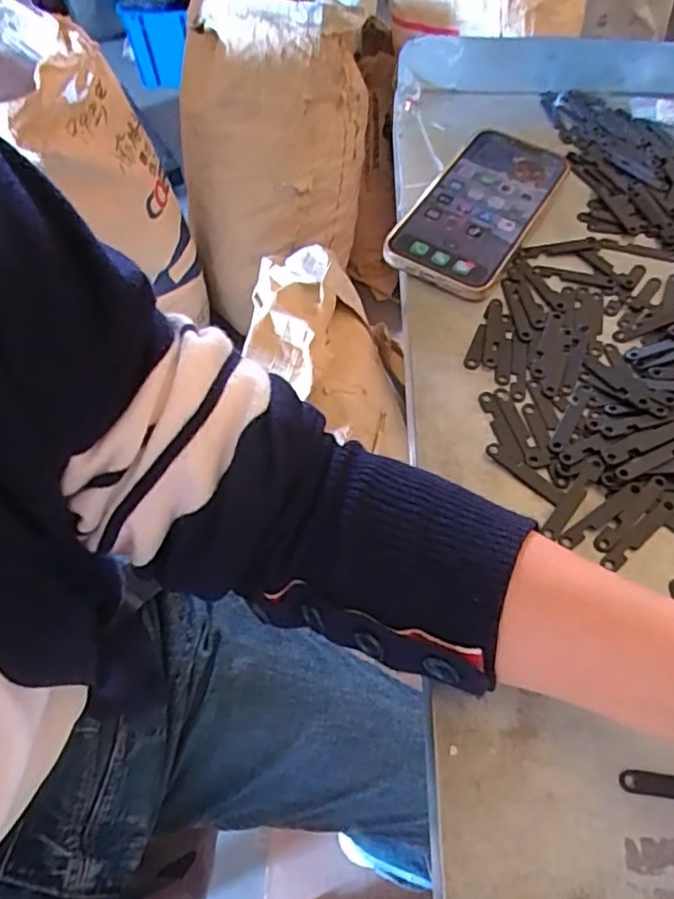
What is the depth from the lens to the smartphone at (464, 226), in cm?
42.5
